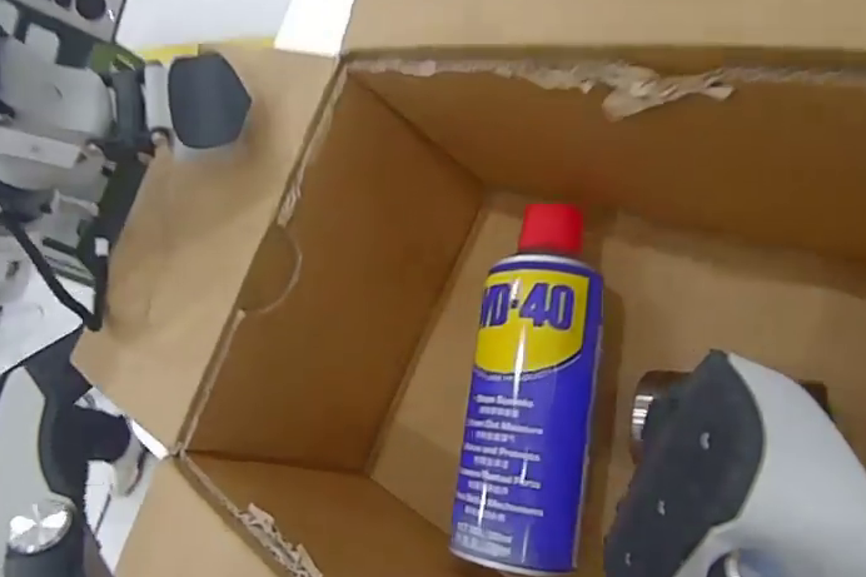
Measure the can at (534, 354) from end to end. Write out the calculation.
Real size ≈ 19.0 cm
Endpoints: (510, 571), (552, 204)
Apparent size = sqrt((552 - 510)^2 + (571 - 204)^2) = 369 px
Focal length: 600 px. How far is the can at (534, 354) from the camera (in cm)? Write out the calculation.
Depth = focal length * real size / apparent size = 600 * 19.0 / 369 = 30.9 cm
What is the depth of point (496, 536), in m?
0.282
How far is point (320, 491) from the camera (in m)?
0.345
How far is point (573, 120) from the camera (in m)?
0.254
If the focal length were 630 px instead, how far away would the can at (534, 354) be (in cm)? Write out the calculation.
Depth = focal length * real size / apparent size = 630 * 19.0 / 369 = 32.4 cm
